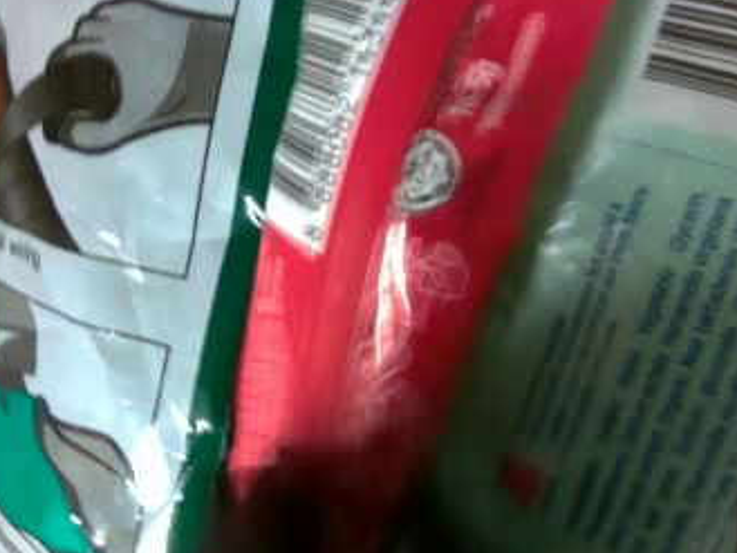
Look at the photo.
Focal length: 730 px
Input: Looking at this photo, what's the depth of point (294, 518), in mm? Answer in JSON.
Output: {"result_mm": 84}
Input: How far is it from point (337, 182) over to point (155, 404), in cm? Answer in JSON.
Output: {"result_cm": 3.6}
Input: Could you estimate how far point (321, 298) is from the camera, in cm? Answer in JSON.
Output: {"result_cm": 8.2}
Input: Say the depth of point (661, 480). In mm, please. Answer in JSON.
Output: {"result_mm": 76}
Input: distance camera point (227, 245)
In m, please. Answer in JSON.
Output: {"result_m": 0.086}
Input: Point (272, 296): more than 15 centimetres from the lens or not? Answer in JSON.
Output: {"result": false}
